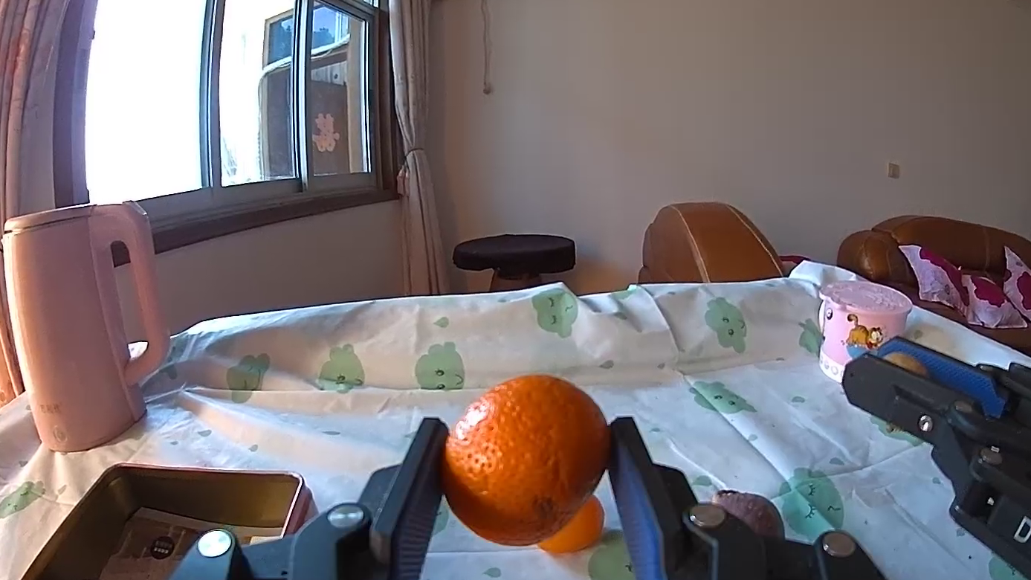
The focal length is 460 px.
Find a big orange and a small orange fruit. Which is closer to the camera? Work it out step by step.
Big orange: at (529, 450), depth ≈ 9.4 cm
Small orange fruit: at (583, 532), depth ≈ 20.5 cm
Comparison: 9.4 < 20.5
Answer: big orange
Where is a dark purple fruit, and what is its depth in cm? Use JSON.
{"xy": [756, 511], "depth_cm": 16.8}
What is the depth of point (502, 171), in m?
2.499
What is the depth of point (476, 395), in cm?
37.5
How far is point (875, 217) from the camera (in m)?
2.107
